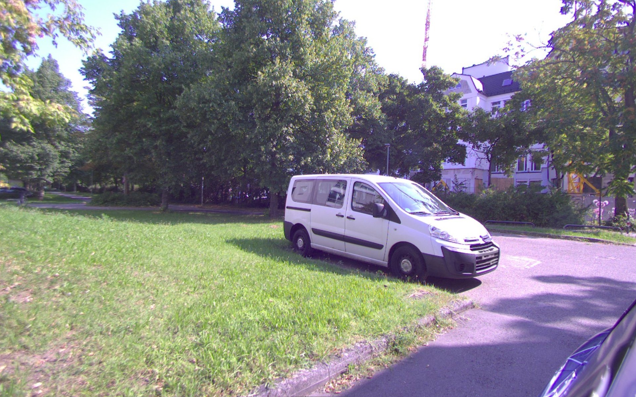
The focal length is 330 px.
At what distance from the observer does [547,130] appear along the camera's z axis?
764 inches

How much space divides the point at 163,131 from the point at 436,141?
16.0m

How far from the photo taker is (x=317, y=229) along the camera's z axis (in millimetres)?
7371

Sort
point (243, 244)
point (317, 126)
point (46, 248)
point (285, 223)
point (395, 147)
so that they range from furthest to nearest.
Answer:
point (395, 147) → point (317, 126) → point (285, 223) → point (243, 244) → point (46, 248)

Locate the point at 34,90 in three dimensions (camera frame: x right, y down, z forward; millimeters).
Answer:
(-5160, -1896, 5900)

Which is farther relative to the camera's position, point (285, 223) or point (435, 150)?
point (435, 150)

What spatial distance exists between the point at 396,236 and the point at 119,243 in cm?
477

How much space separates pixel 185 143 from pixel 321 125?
7739 millimetres

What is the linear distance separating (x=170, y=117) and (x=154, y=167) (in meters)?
4.65

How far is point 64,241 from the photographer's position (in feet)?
16.6

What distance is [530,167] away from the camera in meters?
47.2

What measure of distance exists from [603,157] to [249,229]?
707 inches

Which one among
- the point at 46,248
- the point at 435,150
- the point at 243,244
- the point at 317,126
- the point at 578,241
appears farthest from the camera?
the point at 435,150

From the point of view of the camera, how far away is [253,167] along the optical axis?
15842mm

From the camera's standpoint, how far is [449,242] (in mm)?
5177

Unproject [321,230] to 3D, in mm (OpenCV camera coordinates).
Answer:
(71, 683, 7248)

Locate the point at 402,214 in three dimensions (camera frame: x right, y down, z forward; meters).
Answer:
(1.46, 0.27, 5.72)

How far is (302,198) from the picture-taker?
799 cm

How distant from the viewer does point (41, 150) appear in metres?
28.1

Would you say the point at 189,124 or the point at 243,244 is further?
the point at 189,124

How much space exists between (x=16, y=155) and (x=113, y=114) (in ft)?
56.2

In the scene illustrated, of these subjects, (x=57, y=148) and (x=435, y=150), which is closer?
(x=435, y=150)

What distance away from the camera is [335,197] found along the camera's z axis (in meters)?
7.60
